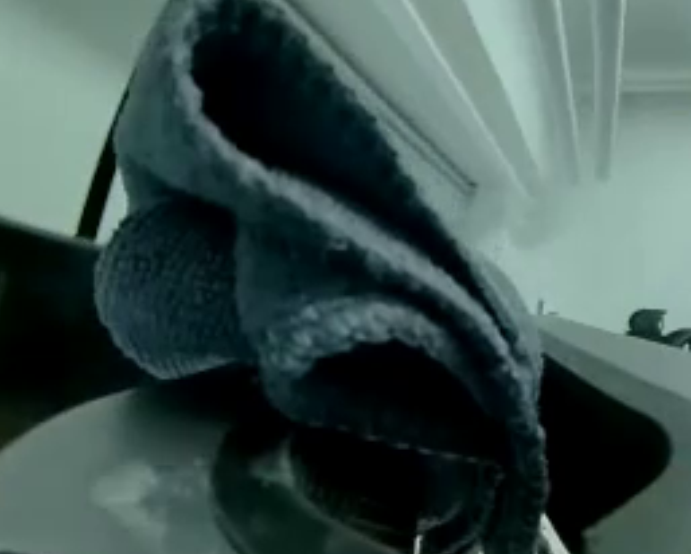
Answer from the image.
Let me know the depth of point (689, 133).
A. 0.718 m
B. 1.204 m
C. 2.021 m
C
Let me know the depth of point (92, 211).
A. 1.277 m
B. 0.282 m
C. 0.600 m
C
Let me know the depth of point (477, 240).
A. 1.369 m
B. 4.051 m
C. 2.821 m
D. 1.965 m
D
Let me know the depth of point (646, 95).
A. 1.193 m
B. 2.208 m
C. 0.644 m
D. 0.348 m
B
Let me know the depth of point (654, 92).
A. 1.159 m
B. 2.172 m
B
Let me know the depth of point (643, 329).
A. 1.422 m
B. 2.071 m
B
